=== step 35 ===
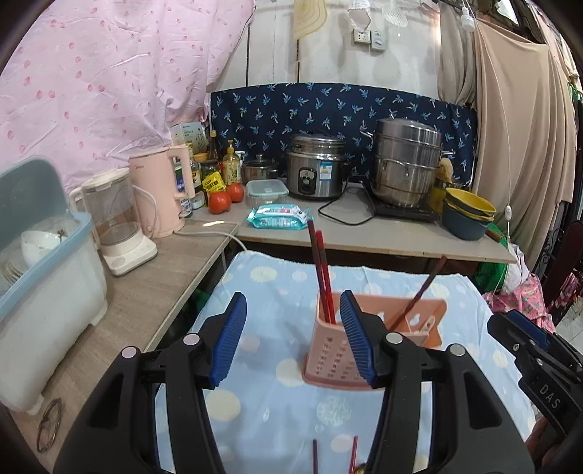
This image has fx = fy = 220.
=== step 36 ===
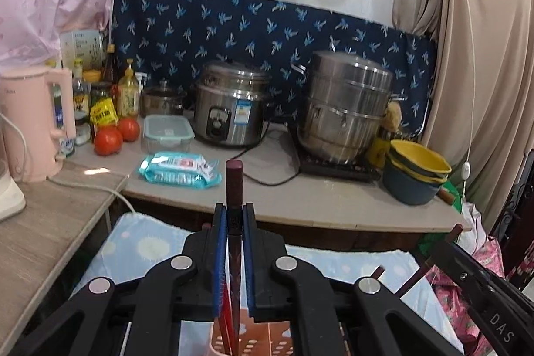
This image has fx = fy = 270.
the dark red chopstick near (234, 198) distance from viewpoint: 118 mm
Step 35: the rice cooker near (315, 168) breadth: 235 mm
